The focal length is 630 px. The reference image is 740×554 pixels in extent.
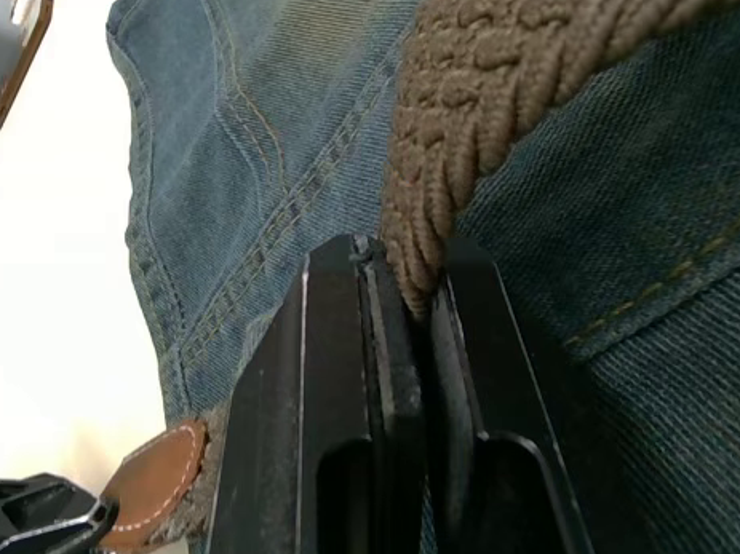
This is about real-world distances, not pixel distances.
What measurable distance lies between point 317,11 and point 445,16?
0.373 ft

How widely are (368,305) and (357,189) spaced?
75mm

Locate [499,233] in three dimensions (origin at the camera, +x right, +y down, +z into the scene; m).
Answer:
(0.021, -0.007, 0.102)

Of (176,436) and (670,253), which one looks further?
(176,436)

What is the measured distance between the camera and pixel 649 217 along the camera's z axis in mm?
85

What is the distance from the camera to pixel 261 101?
19.1cm

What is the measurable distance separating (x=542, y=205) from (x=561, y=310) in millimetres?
16

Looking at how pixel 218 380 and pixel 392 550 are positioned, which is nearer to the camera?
pixel 392 550

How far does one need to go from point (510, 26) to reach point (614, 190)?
0.033m

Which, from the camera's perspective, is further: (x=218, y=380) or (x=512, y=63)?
(x=218, y=380)

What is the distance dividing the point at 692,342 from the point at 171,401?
0.155 metres

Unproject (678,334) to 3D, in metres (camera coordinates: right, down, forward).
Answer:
(0.039, 0.007, 0.081)

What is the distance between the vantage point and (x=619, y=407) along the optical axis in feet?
0.276

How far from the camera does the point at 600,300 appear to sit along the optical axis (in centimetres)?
8.9

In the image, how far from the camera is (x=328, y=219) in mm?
150

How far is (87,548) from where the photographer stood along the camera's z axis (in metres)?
0.147

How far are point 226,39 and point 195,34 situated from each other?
0.137 feet

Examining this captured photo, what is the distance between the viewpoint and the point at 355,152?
5.78 inches

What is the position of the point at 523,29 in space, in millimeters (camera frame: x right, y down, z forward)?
(16, -26, 64)

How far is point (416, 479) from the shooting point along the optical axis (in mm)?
63

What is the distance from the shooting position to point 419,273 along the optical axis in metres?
0.075

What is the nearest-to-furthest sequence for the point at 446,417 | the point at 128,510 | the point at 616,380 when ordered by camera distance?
the point at 446,417 → the point at 616,380 → the point at 128,510

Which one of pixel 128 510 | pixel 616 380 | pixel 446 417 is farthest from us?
pixel 128 510
